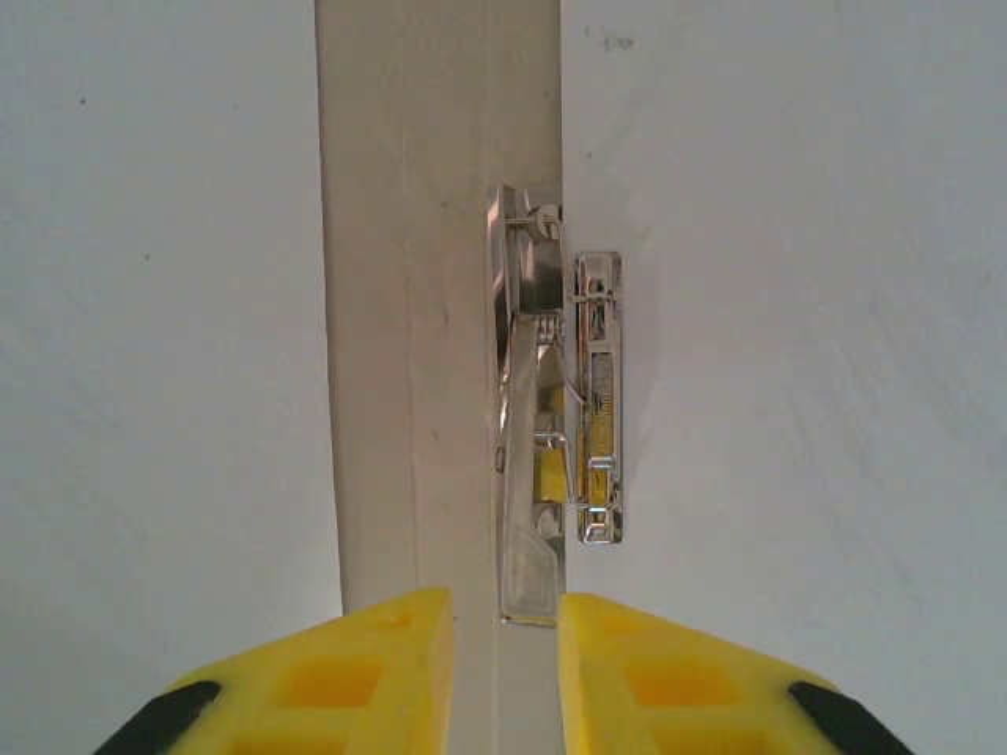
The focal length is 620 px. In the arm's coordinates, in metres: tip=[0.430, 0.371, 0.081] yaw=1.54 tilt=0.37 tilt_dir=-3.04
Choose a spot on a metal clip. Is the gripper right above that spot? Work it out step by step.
Metal clip: at (543, 409)
Spot straight below the gripper: (521, 513)
Gap right in the image ≈ 0.005 m
Gap up in the image ≈ 0.026 m
Image right, in the arm's axes = (cos(yaw), sin(yaw)) = (cos(1.54), sin(1.54)) = (0.031, 1.000)
Image up, in the arm's axes = (-sin(yaw), cos(yaw)) = (-1.000, 0.031)
Move = gap right × image right + gap up × image up = 0.005 × (0.031, 1.000) + 0.026 × (-1.000, 0.031) = (-0.026, 0.006) m
Target = tip + move = (0.430, 0.371) + (-0.026, 0.006) = (0.404, 0.377) m
Distance to move = √((-0.026)² + 0.006²) = 0.027 m
Lined up (within 0.02 m)? 0.027 ≥ 0.02, so no
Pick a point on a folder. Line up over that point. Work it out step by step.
Folder: at (402, 315)
Spot straight below the gripper: (521, 513)
Gap right in the image ≈ -0.029 m
Gap up in the image ≈ 0.049 m
Image right, in the arm's axes = (cos(yaw), sin(yaw)) = (cos(1.54), sin(1.54)) = (0.031, 1.000)
Image up, in the arm's axes = (-sin(yaw), cos(yaw)) = (-1.000, 0.031)
Move = gap right × image right + gap up × image up = -0.029 × (0.031, 1.000) + 0.049 × (-1.000, 0.031) = (-0.050, -0.027) m
Target = tip + move = (0.430, 0.371) + (-0.050, -0.027) = (0.380, 0.344) m
Distance to move = √((-0.050)² + (-0.027)²) = 0.057 m
Lined up before moving (within 0.02 m)? 0.057 ≥ 0.02, so no
